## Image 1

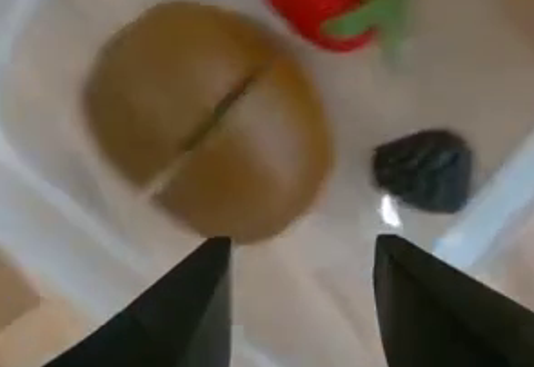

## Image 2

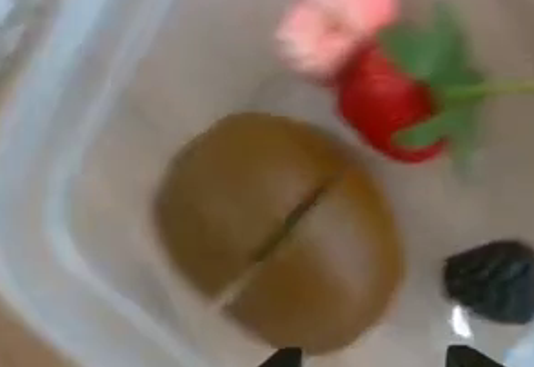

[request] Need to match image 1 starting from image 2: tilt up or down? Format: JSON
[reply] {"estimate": "down"}
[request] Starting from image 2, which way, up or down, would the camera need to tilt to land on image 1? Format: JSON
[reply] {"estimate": "down"}
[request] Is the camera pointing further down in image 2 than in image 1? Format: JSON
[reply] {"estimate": "no"}
